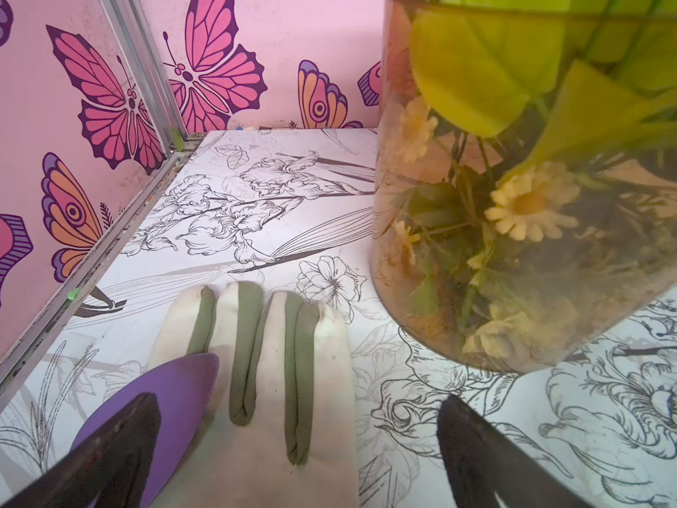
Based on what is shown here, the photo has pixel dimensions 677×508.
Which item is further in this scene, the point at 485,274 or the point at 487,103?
the point at 485,274

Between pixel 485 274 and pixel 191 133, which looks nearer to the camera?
pixel 485 274

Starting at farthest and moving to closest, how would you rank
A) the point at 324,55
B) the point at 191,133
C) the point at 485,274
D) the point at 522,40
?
1. the point at 191,133
2. the point at 324,55
3. the point at 485,274
4. the point at 522,40

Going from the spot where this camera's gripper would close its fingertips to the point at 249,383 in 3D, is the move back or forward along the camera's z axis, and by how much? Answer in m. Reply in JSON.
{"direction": "forward", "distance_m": 0.069}

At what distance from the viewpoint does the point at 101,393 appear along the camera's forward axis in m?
0.167

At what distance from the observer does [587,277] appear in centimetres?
12.4

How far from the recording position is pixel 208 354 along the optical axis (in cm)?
16.7

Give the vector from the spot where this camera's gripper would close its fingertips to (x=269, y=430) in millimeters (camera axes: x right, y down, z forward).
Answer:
(-24, 40, 57)

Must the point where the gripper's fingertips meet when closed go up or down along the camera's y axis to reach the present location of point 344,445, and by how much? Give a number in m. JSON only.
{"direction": "down", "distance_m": 0.046}

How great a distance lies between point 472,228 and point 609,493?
0.457 feet

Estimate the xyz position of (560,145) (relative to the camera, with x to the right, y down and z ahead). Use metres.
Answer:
(0.061, -0.028, 0.089)

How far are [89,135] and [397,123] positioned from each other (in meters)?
0.376

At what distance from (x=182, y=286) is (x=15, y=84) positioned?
24.1cm

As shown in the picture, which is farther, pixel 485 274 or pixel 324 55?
pixel 324 55

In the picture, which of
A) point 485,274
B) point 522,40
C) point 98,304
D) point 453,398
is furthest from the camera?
point 98,304

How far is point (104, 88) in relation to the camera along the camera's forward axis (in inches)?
12.47

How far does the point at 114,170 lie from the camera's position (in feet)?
1.104

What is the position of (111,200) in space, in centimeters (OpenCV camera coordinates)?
(-29.7, -6.5, 33.3)

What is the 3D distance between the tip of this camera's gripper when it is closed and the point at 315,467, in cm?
7.2

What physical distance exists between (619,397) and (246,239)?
267 mm

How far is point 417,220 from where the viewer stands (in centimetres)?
13.7

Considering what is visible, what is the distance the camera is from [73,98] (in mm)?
277

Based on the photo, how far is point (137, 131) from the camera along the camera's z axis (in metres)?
0.375

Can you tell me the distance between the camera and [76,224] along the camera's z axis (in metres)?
0.288

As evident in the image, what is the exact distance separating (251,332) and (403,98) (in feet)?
0.495

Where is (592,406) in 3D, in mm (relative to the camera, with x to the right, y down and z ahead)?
(136, 78, 179)
